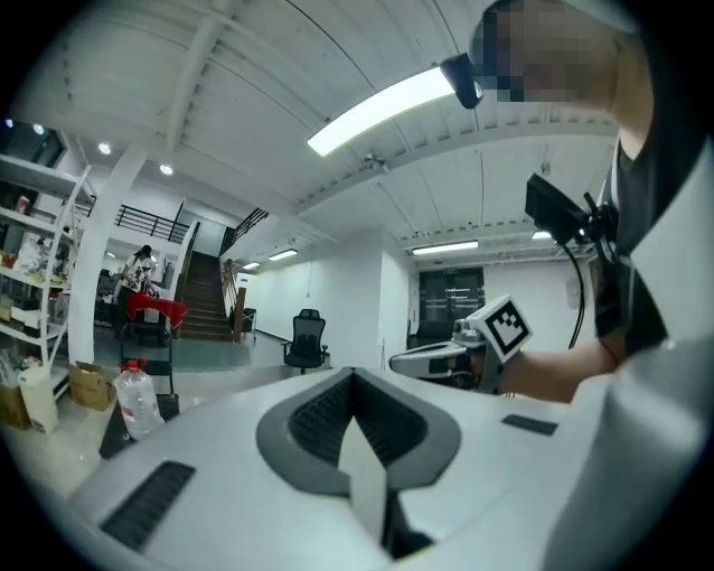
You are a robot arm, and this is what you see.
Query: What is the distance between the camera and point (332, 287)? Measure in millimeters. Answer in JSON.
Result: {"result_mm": 3593}
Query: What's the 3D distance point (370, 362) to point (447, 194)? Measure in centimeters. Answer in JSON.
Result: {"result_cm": 291.6}
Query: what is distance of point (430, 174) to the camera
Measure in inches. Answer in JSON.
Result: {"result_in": 72.0}
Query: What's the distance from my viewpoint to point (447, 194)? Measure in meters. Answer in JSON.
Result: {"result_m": 2.125}
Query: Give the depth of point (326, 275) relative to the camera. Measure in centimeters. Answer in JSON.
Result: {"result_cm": 379.0}
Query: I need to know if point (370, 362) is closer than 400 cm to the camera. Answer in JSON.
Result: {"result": true}
